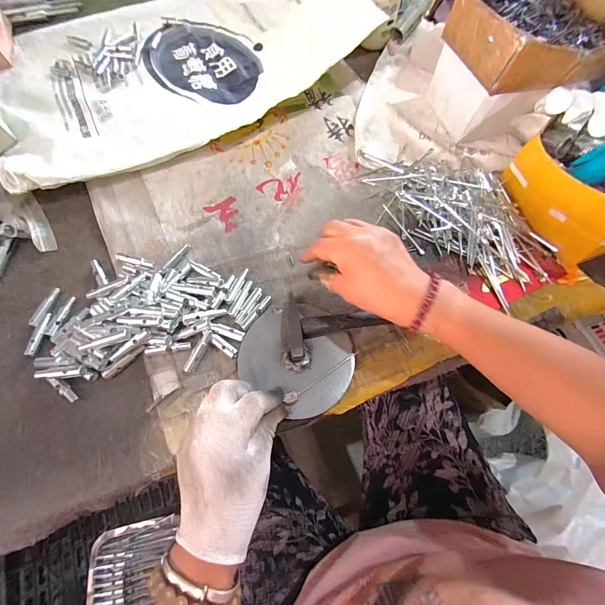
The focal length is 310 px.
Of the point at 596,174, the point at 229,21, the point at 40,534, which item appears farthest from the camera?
the point at 229,21

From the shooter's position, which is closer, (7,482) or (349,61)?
(7,482)

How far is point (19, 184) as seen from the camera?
1.363 ft

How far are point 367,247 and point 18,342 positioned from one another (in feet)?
1.368

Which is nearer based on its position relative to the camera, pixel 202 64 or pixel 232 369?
pixel 232 369

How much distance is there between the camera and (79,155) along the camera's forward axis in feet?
1.503

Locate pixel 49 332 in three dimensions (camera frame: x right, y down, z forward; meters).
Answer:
(-0.296, 0.036, 0.362)

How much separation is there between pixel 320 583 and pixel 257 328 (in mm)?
300

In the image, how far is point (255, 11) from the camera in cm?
62.5

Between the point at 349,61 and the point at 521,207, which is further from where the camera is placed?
the point at 349,61

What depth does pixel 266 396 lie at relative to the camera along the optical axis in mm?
291

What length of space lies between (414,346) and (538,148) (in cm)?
27.9

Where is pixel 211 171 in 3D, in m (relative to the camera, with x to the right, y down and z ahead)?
(-0.137, -0.197, 0.466)

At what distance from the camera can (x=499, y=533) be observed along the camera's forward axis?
403 mm

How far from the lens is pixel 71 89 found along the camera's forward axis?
526 mm

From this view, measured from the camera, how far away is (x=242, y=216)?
437 mm

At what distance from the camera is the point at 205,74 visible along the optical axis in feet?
1.783

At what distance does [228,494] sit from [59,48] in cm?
81.4

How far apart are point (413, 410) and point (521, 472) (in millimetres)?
326

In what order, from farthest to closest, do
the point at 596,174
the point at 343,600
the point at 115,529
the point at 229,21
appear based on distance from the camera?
the point at 229,21 > the point at 115,529 > the point at 596,174 > the point at 343,600

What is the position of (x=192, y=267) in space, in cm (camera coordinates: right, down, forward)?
(-14.2, -4.5, 39.8)

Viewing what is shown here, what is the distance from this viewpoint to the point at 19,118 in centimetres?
49.1

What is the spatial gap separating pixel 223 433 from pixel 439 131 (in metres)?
0.554
